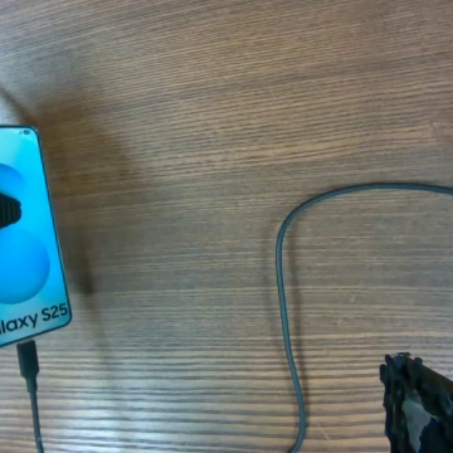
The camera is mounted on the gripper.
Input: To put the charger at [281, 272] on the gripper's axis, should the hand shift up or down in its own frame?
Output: down
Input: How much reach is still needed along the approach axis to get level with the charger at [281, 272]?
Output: 6.6 inches
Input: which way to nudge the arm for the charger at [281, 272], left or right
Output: right
